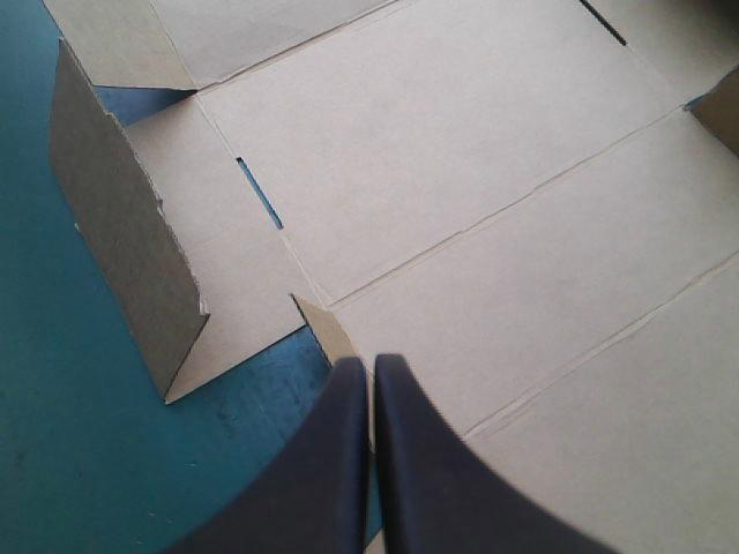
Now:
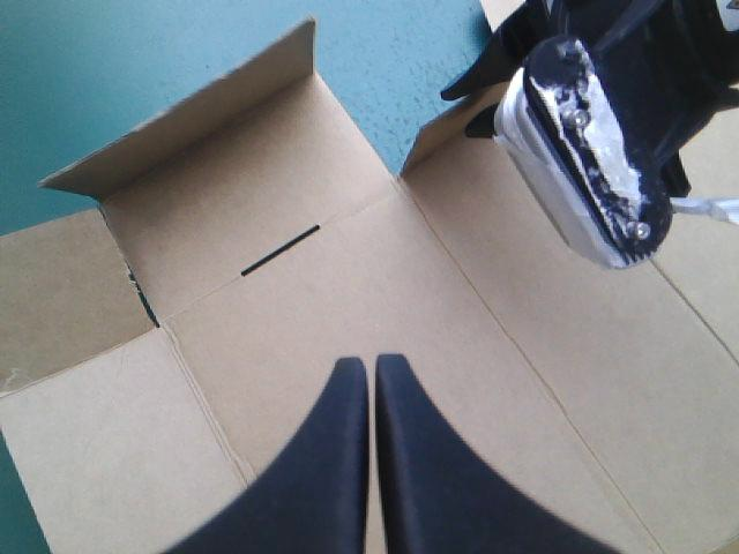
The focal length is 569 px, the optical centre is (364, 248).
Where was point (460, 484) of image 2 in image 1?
on the gripper
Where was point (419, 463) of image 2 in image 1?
on the gripper
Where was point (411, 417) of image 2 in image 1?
on the gripper
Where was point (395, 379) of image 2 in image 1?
on the gripper
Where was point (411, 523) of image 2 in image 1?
on the gripper
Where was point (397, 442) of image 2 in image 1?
on the gripper
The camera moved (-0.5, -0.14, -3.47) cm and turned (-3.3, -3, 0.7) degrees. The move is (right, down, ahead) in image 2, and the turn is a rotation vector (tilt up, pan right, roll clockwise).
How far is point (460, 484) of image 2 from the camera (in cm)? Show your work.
In image 1: it moves with the camera, so can't triangulate
Depth by eye ≈ 7.2 cm
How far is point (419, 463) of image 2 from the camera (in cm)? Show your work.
In image 1: it moves with the camera, so can't triangulate
Depth by eye ≈ 7.7 cm
